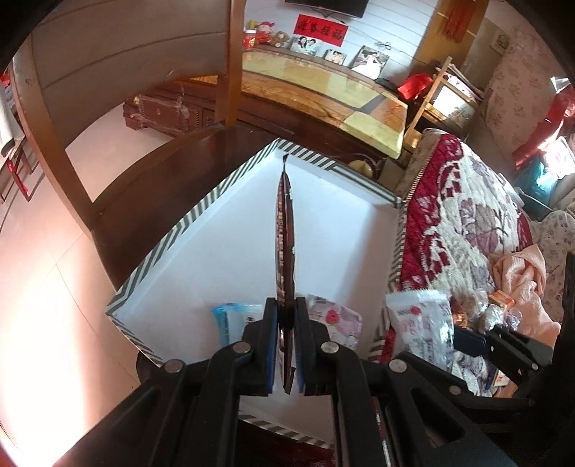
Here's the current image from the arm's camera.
Find the depth of the spot at (422,218). 373 millimetres
Find the depth of the coffee stick at pixel (285,230). 102 millimetres
Find the depth of the striped box at pixel (173,230). 192 millimetres
Find the depth of the spot at (295,102). 491 millimetres
Find the depth of the spot at (374,206). 319 millimetres
